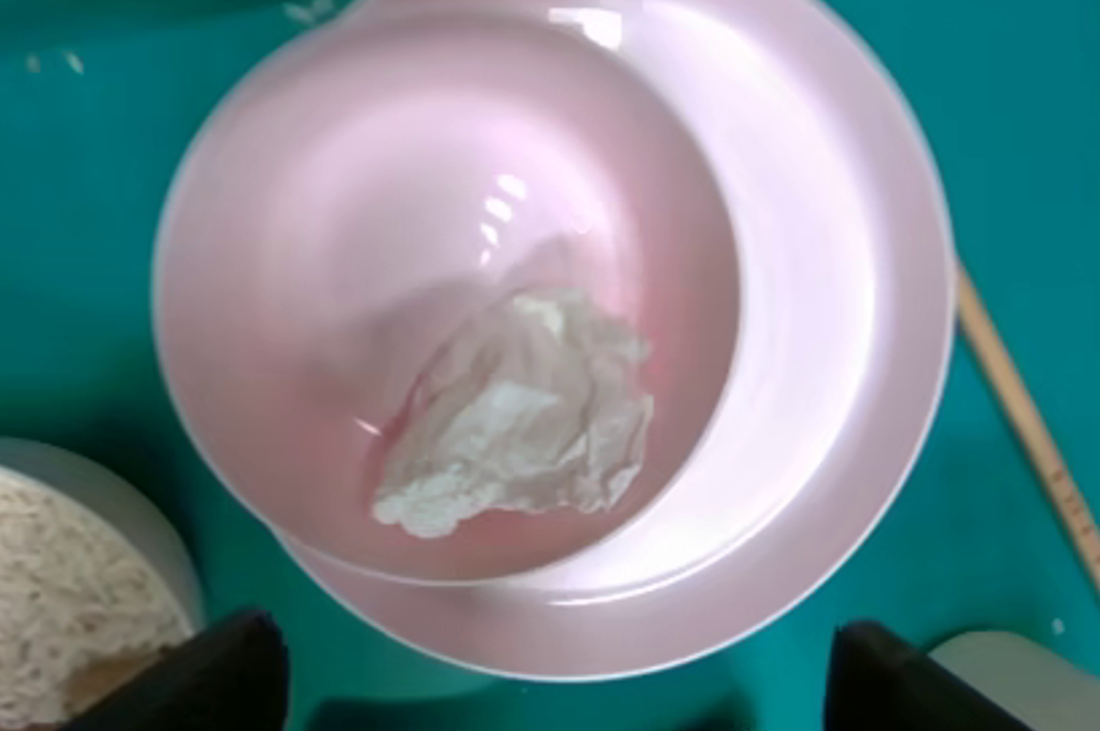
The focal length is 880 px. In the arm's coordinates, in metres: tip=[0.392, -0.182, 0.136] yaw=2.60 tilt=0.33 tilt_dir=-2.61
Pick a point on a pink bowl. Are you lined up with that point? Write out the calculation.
Pink bowl: pixel (453, 237)
Going straight down, the gripper lands at: (481, 420)
Error right in the image ≈ -0.004 m
Error up in the image ≈ 0.038 m
Image right, in the arm's axes = (cos(yaw), sin(yaw)) = (cos(2.60), sin(2.60)) = (-0.857, 0.516)
Image up, in the arm's axes = (-sin(yaw), cos(yaw)) = (-0.516, -0.857)
Move = error right × image right + error up × image up = -0.004 × (-0.857, 0.516) + 0.038 × (-0.516, -0.857) = (-0.016, -0.035) m
New position = tip + move = (0.392, -0.182) + (-0.016, -0.035) = (0.376, -0.217) m
Length of the move = √((-0.016)² + (-0.035)²) = 0.038 m
Lined up (within 0.02 m)? 0.038 ≥ 0.02, so no
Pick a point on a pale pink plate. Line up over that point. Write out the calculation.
Pale pink plate: pixel (840, 315)
Going straight down, the gripper lands at: (481, 420)
Error right in the image ≈ 0.099 m
Error up in the image ≈ 0.018 m
Image right, in the arm's axes = (cos(yaw), sin(yaw)) = (cos(2.60), sin(2.60)) = (-0.857, 0.516)
Image up, in the arm's axes = (-sin(yaw), cos(yaw)) = (-0.516, -0.857)
Move = error right × image right + error up × image up = 0.099 × (-0.857, 0.516) + 0.018 × (-0.516, -0.857) = (-0.094, 0.036) m
New position = tip + move = (0.392, -0.182) + (-0.094, 0.036) = (0.298, -0.146) m
Length of the move = √((-0.094)² + 0.036²) = 0.101 m
Already lined up (within 0.02 m)? 0.101 ≥ 0.02, so no
